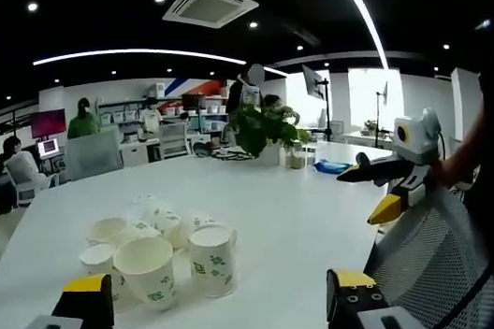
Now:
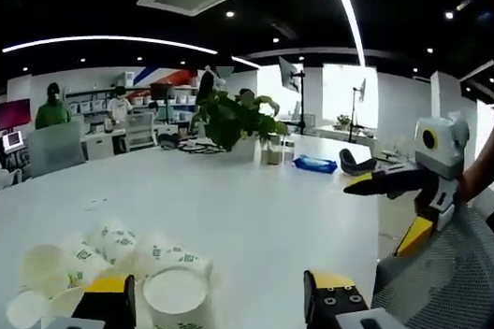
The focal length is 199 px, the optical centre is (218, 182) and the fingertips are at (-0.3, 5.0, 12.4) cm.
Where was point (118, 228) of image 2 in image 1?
[167, 209]
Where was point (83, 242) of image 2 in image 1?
[140, 218]
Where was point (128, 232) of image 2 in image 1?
[175, 212]
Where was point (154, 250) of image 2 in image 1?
[195, 221]
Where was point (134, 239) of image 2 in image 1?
[179, 217]
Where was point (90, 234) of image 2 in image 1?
[144, 213]
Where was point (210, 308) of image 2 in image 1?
[232, 258]
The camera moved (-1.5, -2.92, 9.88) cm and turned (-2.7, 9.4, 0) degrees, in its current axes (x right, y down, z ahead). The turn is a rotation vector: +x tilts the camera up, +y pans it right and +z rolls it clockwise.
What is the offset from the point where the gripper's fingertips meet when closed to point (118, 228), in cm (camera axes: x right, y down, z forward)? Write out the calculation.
In image 1: (167, 209)
Lens distortion: too large to triangulate
Estimated depth ≈ 24.7 cm
Right of the camera ≈ -13.9 cm
Down from the camera ≈ 6.4 cm
Offset = (right, down, depth) − fingertips = (-13.9, 6.4, 24.7) − (-0.3, 5.0, 12.4) = (-13.6, 1.4, 12.3) cm
Would closing now pinch that exact spot? no
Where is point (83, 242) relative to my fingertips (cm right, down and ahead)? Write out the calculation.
In image 1: (140, 218)
Lens distortion: too large to triangulate
Estimated depth ≈ 21.0 cm
Right of the camera ≈ -17.8 cm
Down from the camera ≈ 7.9 cm
Offset = (right, down, depth) − fingertips = (-17.8, 7.9, 21.0) − (-0.3, 5.0, 12.4) = (-17.5, 2.9, 8.6) cm
Would closing now pinch that exact spot? no
